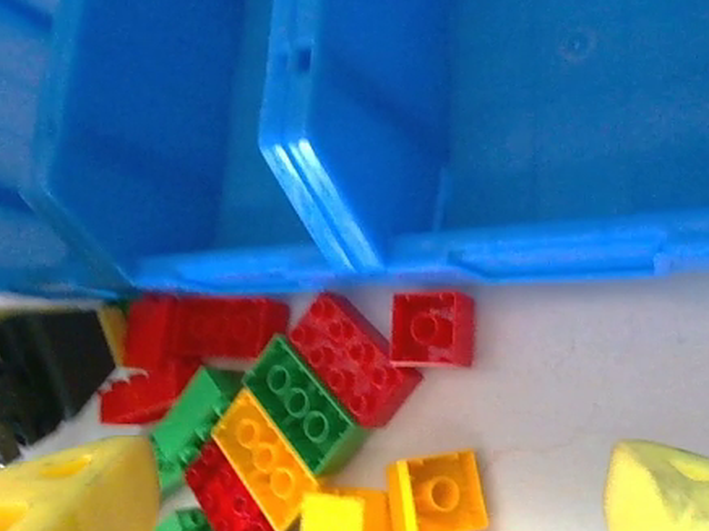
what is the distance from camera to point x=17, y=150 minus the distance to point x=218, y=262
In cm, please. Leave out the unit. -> 13.1
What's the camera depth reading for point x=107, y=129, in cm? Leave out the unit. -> 32.3
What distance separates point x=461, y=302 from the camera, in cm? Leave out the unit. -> 27.4
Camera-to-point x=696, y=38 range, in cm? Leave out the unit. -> 25.6
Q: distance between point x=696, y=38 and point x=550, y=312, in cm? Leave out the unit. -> 13.0
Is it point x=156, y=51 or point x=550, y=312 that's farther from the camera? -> point x=156, y=51
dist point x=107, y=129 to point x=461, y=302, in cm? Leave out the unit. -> 19.7
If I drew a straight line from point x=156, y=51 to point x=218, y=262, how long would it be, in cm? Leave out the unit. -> 13.3
